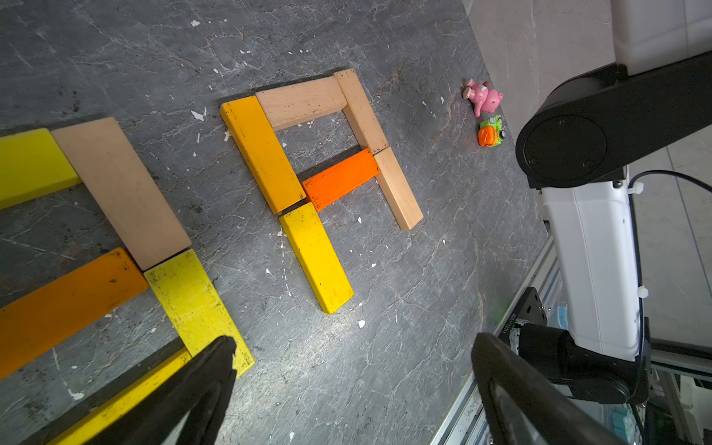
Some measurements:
Could you work out the full three-part move from my fingertips to the orange crossbar located at x=341, y=177?

0.013 m to the left, 0.006 m up, 0.170 m forward

